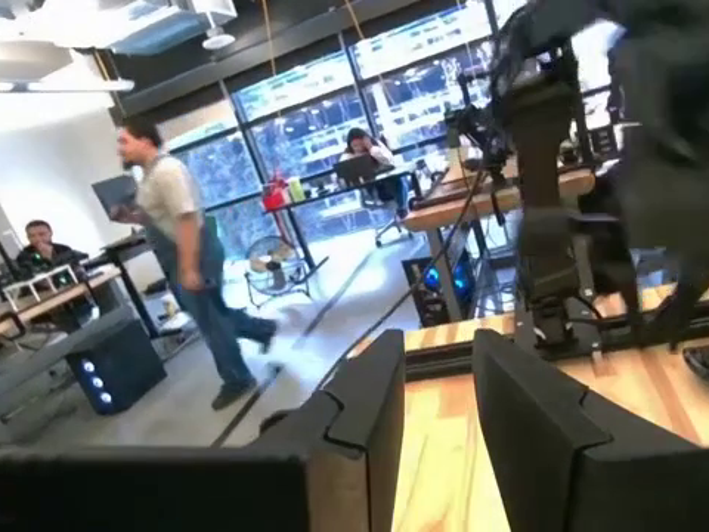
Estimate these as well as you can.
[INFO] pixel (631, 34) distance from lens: 0.8 ft
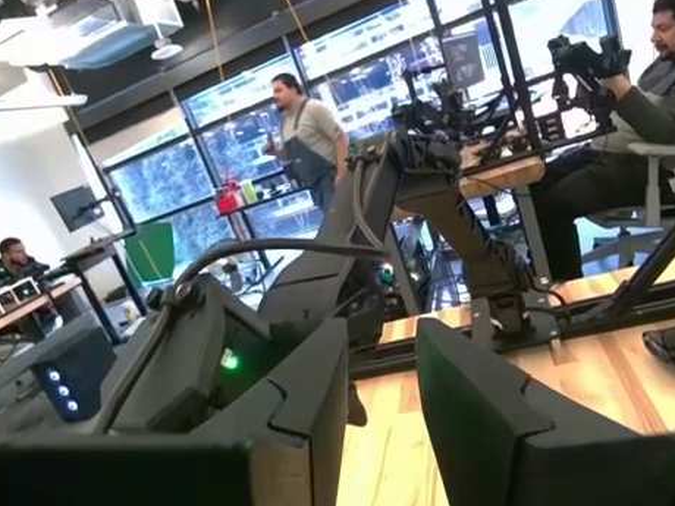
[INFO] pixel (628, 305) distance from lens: 2.2 ft
